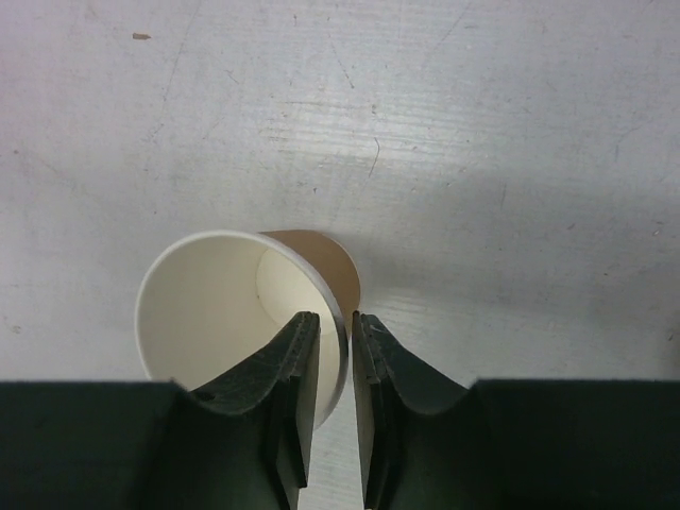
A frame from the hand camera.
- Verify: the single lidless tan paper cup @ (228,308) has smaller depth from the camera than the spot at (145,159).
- Yes
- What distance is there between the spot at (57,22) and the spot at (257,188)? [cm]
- Estimated: 16.6 centimeters.
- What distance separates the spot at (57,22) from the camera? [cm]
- Looks like 25.6 centimeters.
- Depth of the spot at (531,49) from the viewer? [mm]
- Somewhere near 195 millimeters.
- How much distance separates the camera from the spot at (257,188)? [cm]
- 24.1 centimeters or so.
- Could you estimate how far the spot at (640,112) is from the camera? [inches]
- Depth: 7.4 inches.
